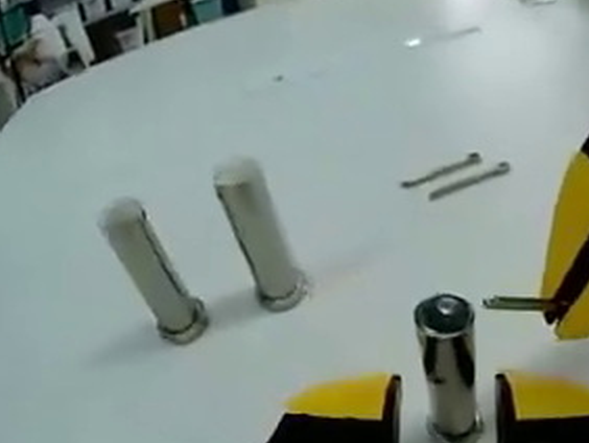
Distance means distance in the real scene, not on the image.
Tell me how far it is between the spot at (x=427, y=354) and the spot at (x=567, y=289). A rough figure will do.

4 cm

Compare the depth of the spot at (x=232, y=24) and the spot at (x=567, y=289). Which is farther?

the spot at (x=232, y=24)

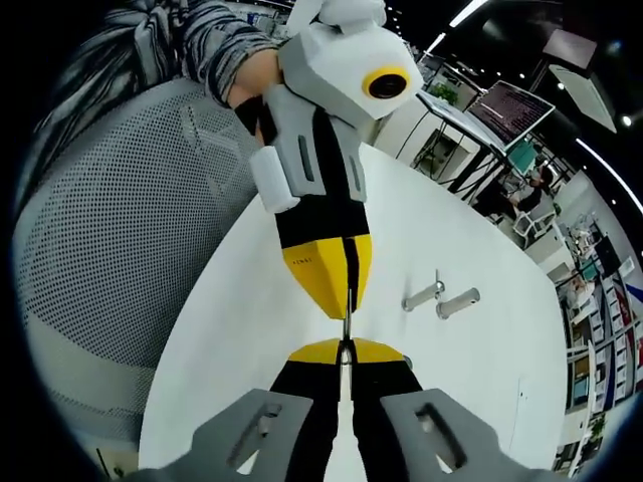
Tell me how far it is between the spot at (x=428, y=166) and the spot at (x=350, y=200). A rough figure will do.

253 cm

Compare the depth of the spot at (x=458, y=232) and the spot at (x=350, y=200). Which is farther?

the spot at (x=458, y=232)

